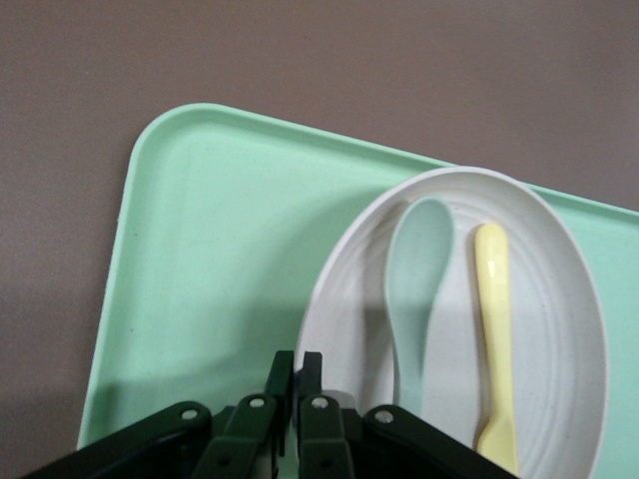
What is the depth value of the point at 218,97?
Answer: 19.2 centimeters
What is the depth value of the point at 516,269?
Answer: 19.6 centimeters
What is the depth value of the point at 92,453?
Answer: 9.4 centimeters
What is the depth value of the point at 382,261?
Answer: 17.1 centimeters
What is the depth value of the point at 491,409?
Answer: 18.6 centimeters
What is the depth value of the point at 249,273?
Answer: 18.2 centimeters
